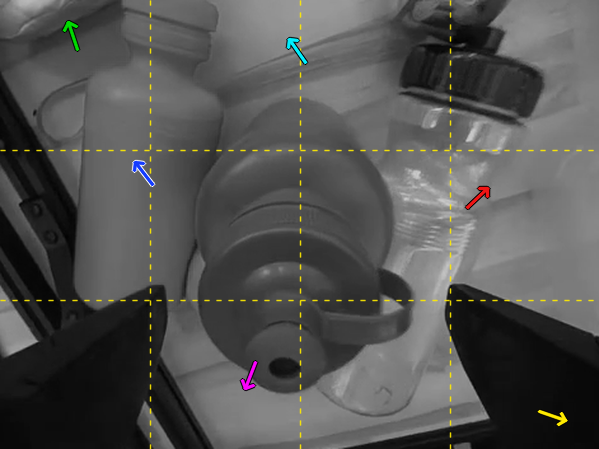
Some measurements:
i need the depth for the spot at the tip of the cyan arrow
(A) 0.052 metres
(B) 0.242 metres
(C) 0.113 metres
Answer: B
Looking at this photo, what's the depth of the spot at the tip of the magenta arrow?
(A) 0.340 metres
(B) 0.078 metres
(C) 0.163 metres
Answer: A
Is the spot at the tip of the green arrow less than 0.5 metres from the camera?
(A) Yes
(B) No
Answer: A
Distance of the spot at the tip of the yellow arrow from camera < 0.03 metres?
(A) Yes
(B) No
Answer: B
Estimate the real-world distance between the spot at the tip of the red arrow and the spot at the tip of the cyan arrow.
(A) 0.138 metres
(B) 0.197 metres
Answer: A
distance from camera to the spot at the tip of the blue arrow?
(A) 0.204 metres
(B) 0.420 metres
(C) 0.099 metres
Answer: A
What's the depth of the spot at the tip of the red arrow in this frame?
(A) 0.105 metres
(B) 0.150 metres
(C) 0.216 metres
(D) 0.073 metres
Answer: C
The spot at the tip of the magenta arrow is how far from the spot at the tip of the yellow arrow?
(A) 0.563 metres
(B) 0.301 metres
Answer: B
